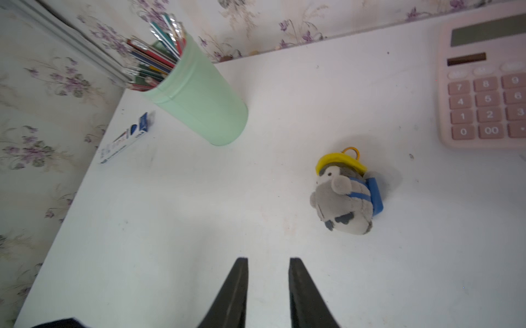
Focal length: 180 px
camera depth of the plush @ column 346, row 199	18 centimetres.
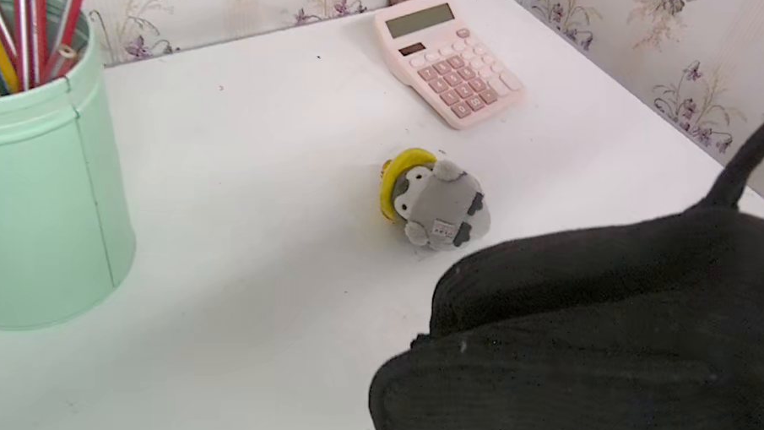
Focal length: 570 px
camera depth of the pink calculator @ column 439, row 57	60 centimetres.
